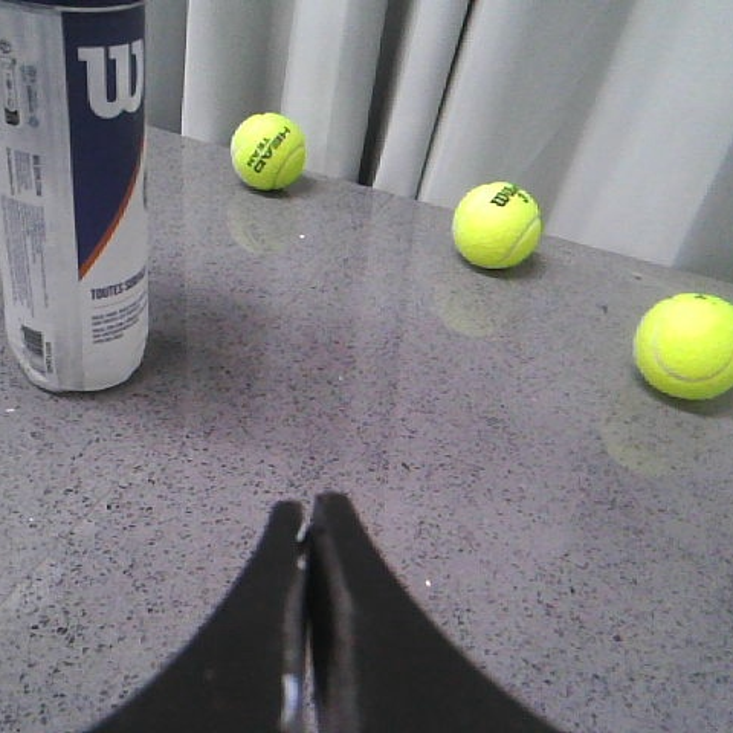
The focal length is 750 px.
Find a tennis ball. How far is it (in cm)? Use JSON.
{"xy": [692, 339], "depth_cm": 44.4}
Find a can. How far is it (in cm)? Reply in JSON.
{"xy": [58, 64], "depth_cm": 30.2}
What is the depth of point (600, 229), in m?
0.68
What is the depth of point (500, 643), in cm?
31.5
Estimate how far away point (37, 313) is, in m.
0.37
